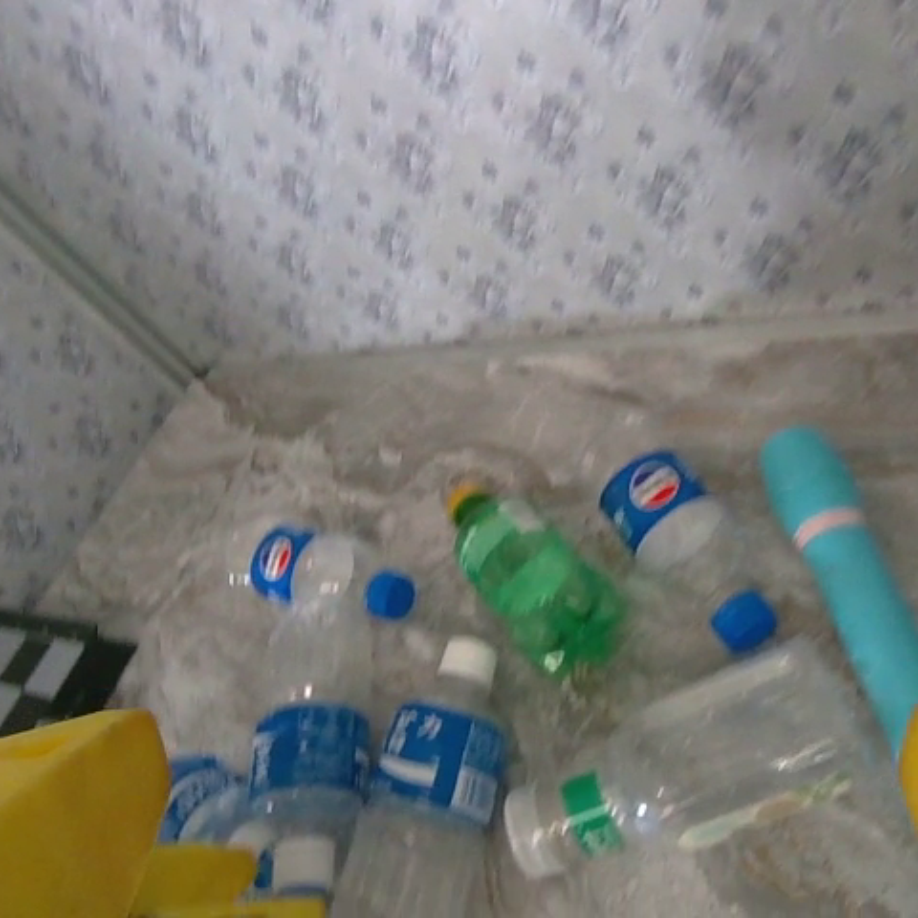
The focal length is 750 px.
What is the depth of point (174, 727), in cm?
52.6
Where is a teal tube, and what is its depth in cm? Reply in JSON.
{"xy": [850, 555], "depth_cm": 36.5}
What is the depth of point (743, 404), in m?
0.495
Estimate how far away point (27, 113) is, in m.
0.617
